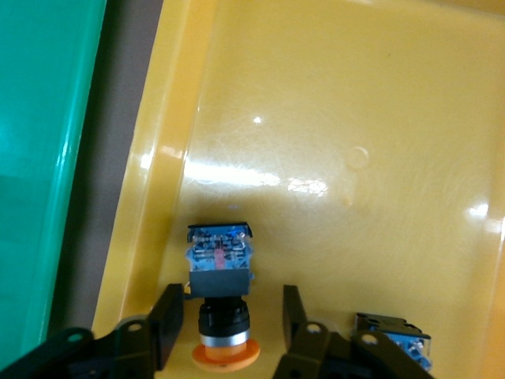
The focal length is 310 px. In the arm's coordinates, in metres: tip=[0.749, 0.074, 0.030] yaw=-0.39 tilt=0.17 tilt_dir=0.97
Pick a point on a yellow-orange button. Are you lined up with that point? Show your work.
Yellow-orange button: pixel (222, 272)
Spot straight below the gripper: (234, 299)
Offset right in the image ≈ -0.007 m
Offset up in the image ≈ 0.014 m
Image right, in the arm's axes = (cos(yaw), sin(yaw)) = (cos(-0.39), sin(-0.39)) = (0.925, -0.380)
Image up, in the arm's axes = (-sin(yaw), cos(yaw)) = (0.380, 0.925)
Move = offset right × image right + offset up × image up = -0.007 × (0.925, -0.380) + 0.014 × (0.380, 0.925) = (-0.001, 0.016) m
Goal = tip + move = (0.749, 0.074) + (-0.001, 0.016) = (0.748, 0.090) m
Length of the move = √((-0.001)² + 0.016²) = 0.016 m
Lined up (within 0.02 m)? 0.016 < 0.02, so yes
